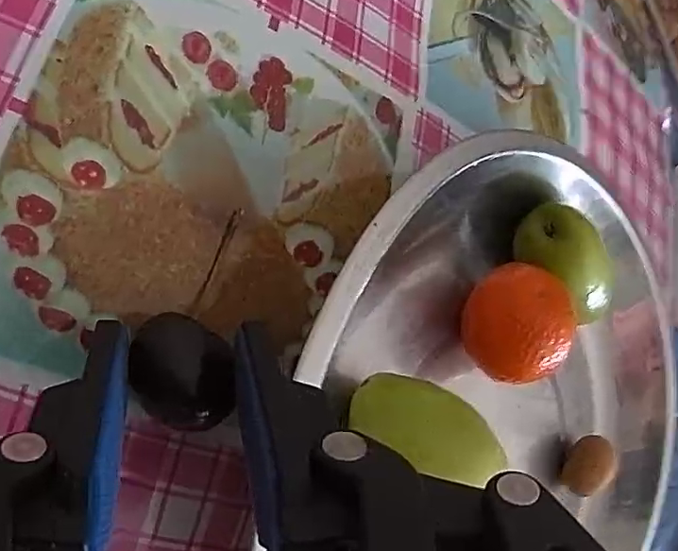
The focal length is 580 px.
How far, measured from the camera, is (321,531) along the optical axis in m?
0.07

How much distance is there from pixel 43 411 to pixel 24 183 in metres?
0.06

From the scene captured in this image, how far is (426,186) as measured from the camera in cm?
15.5

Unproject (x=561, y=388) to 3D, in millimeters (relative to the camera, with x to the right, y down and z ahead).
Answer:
(102, 52, 244)

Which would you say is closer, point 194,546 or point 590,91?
point 194,546

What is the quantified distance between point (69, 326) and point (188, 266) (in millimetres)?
35

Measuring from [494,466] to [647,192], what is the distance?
25.4cm

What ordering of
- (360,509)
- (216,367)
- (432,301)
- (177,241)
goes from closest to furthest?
(360,509) < (216,367) < (177,241) < (432,301)

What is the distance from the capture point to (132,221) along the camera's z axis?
5.39 inches

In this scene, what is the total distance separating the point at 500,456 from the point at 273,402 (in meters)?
0.09

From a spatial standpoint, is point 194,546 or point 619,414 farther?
point 619,414

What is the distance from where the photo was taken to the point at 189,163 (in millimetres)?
148

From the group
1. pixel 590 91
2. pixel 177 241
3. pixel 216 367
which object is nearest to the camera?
pixel 216 367

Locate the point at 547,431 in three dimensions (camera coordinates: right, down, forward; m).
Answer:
(0.094, 0.068, 0.237)

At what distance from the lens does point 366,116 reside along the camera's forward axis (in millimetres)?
188

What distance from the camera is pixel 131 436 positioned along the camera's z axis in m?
0.13

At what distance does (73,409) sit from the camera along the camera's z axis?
84 mm

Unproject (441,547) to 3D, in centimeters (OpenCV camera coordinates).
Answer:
(1.7, 3.9, 7.6)

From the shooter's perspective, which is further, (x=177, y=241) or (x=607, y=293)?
(x=607, y=293)

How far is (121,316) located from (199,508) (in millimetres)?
55

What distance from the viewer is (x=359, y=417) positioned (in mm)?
145

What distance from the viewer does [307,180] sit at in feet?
0.56

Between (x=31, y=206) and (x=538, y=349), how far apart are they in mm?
155
